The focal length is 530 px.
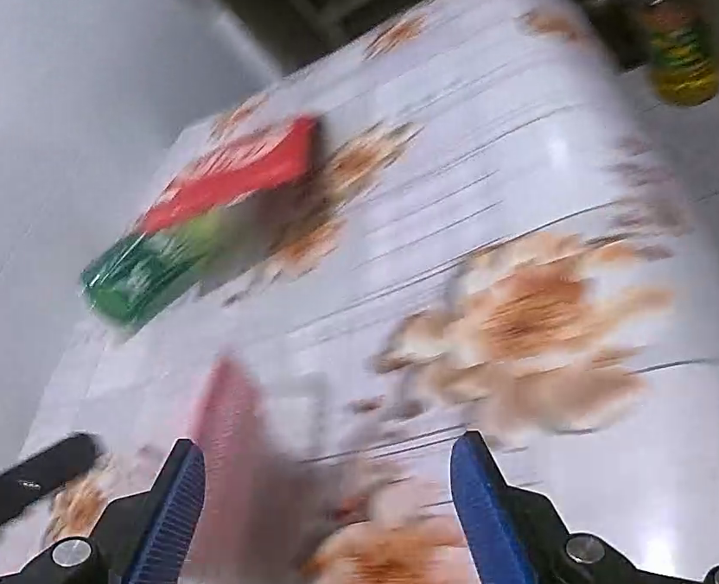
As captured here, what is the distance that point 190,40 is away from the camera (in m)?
1.009

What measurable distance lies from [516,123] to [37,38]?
0.728 metres

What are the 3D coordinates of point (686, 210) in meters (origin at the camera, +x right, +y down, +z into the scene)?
(0.173, -0.045, 0.241)

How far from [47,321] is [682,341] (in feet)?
2.039

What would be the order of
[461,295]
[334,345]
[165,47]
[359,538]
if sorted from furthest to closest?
[165,47], [334,345], [461,295], [359,538]

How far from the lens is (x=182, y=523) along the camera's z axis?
9.5cm

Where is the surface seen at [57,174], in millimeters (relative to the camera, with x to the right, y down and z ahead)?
(-406, -166, 628)

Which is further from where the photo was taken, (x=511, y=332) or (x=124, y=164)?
(x=124, y=164)

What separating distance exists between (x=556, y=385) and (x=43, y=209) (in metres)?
0.641

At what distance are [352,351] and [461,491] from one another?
0.593ft

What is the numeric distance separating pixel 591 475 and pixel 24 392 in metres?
0.557

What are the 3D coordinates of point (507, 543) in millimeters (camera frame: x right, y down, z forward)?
(25, 42, 79)

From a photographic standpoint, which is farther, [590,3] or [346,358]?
[590,3]

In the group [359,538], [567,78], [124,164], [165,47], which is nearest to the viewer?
[359,538]

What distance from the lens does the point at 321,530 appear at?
22.2 centimetres

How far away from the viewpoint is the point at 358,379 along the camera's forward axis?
0.272 meters

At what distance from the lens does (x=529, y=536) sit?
0.263 feet

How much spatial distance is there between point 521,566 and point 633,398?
0.129 meters

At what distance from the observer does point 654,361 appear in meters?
0.181

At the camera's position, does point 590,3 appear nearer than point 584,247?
No

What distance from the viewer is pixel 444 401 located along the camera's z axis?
9.09 inches

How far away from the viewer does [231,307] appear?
1.291ft

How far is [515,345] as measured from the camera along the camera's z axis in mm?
226
